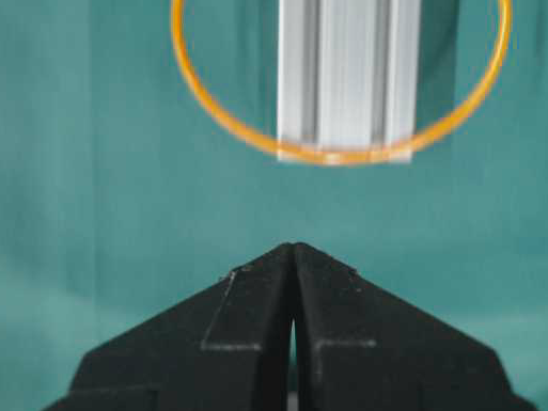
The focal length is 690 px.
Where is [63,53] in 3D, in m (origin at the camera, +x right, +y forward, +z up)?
(-0.099, 0.331, 0.071)

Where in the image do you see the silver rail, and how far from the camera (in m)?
(349, 60), 0.298 m

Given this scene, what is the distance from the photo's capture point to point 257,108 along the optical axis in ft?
1.10

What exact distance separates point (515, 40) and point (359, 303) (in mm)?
265

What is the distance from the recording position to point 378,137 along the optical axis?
12.22 inches

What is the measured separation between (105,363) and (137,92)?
0.27 m

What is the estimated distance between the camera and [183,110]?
33.8 cm

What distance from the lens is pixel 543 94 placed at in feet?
1.09

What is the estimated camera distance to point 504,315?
1.172 ft

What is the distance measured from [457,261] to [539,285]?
4.5 centimetres

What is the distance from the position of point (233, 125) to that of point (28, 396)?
0.19 meters

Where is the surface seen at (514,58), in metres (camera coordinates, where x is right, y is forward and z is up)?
(0.114, 0.329, 0.070)

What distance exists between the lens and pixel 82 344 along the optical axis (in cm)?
36.5

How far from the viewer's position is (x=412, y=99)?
304 millimetres

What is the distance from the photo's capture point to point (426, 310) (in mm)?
358

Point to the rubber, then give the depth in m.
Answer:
(209, 105), 0.302 m
